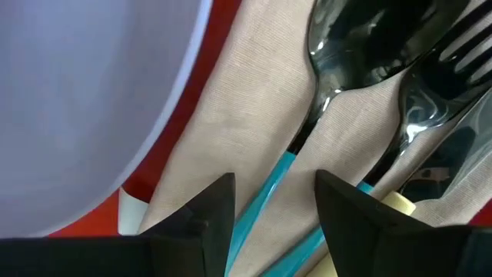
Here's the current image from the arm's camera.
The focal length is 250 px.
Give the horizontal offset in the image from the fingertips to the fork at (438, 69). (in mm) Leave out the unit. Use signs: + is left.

-53

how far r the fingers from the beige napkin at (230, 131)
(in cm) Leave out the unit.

3.1

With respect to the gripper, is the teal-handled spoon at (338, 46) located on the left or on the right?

right

